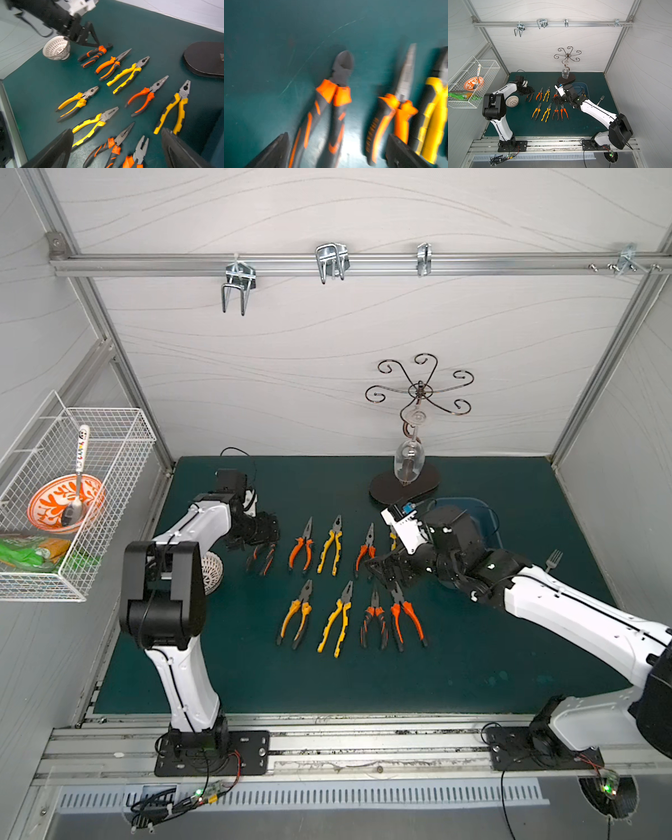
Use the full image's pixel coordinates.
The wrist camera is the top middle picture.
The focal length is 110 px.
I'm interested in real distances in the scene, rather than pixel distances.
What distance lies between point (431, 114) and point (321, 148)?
180 millimetres

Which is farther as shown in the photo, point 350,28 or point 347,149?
point 347,149

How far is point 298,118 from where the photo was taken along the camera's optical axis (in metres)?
0.146

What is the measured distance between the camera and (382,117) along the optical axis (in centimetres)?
15.2

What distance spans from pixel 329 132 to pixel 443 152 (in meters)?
0.218

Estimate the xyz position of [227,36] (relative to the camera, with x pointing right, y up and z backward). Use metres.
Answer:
(-0.113, 0.047, -0.118)

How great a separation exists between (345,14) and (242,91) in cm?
14.7

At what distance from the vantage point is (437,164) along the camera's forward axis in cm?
21.0

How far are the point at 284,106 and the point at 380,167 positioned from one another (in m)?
0.168

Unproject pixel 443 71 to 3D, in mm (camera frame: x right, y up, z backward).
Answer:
(162, 17, -167)

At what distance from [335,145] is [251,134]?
98 mm

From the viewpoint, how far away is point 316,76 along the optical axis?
14.3 cm

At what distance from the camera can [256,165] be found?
66 mm

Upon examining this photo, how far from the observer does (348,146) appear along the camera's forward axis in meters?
0.166

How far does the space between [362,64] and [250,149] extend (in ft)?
0.546

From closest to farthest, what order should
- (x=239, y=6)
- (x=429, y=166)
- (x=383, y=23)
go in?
1. (x=429, y=166)
2. (x=239, y=6)
3. (x=383, y=23)

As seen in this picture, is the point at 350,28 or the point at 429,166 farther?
the point at 350,28

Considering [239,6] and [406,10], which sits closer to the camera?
[239,6]

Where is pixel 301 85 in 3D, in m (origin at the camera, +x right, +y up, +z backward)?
(-0.042, -0.001, -0.141)

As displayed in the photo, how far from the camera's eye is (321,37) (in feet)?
0.452

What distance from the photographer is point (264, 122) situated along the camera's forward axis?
138 millimetres

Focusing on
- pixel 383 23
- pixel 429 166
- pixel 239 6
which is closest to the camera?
pixel 429 166

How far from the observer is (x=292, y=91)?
0.458 ft
